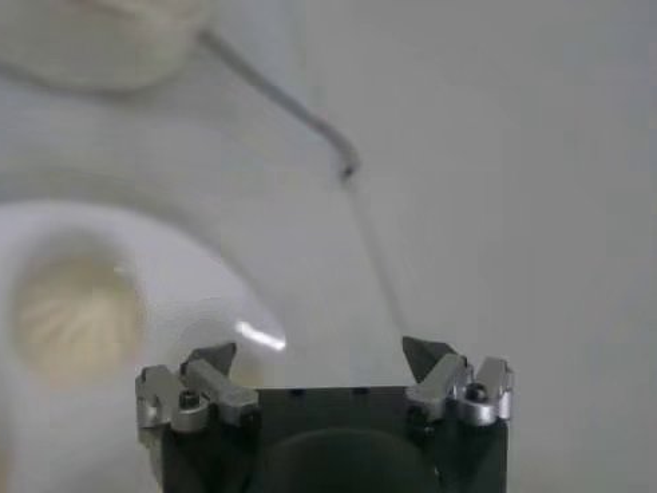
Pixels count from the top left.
For the spot at pixel (x=234, y=465) versus the spot at pixel (x=530, y=357), closer to the camera is the spot at pixel (x=234, y=465).
For the spot at pixel (x=52, y=311) versus the spot at pixel (x=256, y=348), closer to the camera is the spot at pixel (x=52, y=311).
For the spot at pixel (x=343, y=197) versus the spot at pixel (x=509, y=283), closer to the camera is the spot at pixel (x=509, y=283).
The estimated depth of the spot at pixel (x=594, y=387) from the camera is 40.2 cm.
